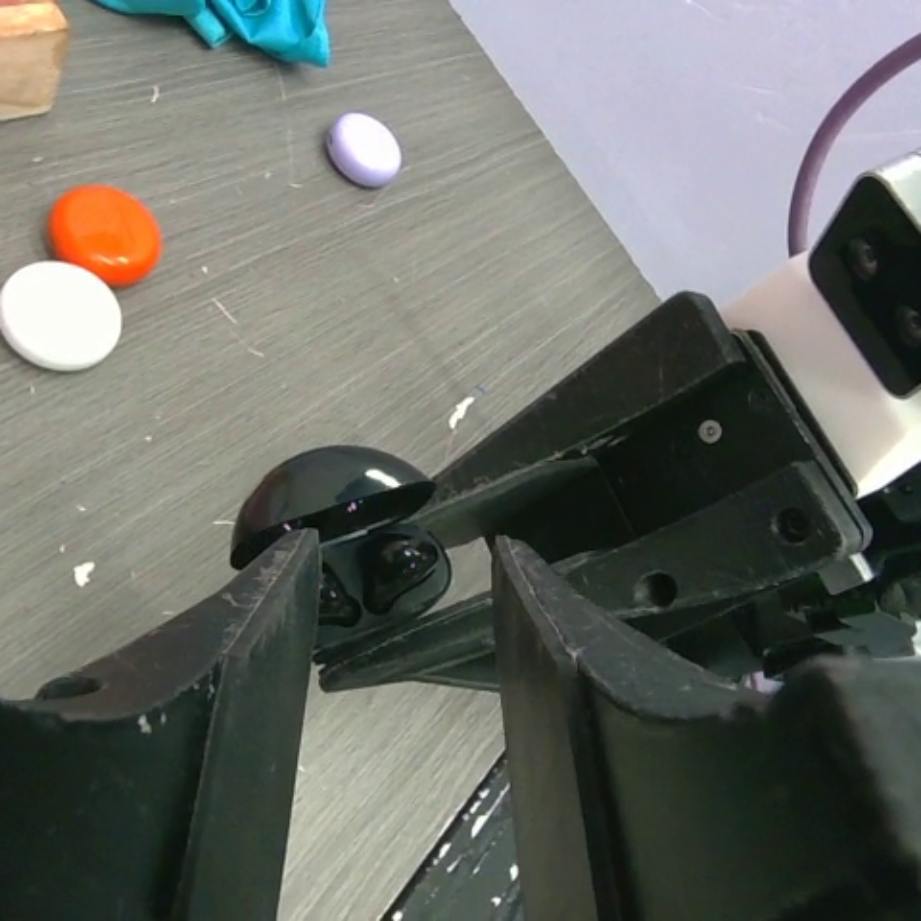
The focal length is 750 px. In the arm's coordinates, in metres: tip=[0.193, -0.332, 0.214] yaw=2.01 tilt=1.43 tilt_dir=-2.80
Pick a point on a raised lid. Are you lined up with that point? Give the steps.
Raised lid: at (325, 492)
Spot straight below the gripper: (366, 570)
Offset right in the image ≈ -0.015 m
Offset up in the image ≈ 0.010 m
Image right, in the arm's axes = (cos(yaw), sin(yaw)) = (cos(2.01), sin(2.01)) = (-0.425, 0.905)
Image up, in the arm's axes = (-sin(yaw), cos(yaw)) = (-0.905, -0.425)
Move = offset right × image right + offset up × image up = -0.015 × (-0.425, 0.905) + 0.010 × (-0.905, -0.425) = (-0.003, -0.018) m
Goal = tip + move = (0.193, -0.332) + (-0.003, -0.018) = (0.190, -0.350) m
Distance to move = √((-0.003)² + (-0.018)²) = 0.018 m
Lined up (within 0.02 m)? 0.018 < 0.02, so yes
